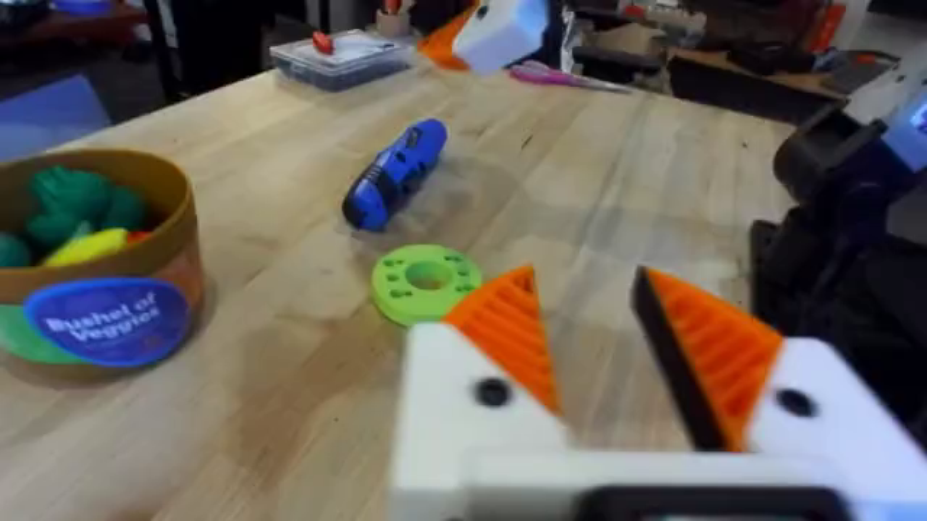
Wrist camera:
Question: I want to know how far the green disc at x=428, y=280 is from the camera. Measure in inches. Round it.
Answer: About 17 inches

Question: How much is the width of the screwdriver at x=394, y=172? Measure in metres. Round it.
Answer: About 0.05 metres

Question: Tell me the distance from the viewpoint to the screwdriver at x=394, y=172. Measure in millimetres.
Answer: About 513 millimetres

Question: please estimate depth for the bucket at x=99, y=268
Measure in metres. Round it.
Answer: About 0.28 metres

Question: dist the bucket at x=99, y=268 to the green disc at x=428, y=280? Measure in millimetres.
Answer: About 228 millimetres

